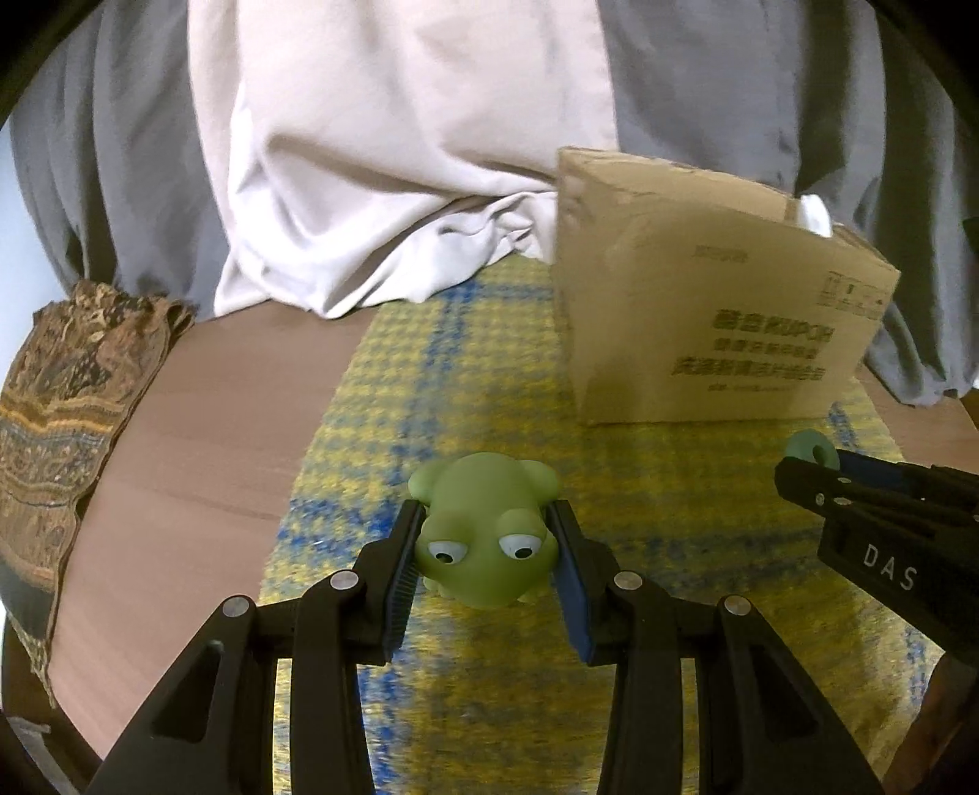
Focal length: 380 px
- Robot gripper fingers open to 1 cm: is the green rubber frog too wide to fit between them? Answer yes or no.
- Yes.
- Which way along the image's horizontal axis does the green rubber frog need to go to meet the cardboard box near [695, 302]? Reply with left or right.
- Right.
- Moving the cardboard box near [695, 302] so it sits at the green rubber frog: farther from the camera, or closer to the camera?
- Closer.
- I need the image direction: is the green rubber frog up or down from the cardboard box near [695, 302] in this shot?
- Down.
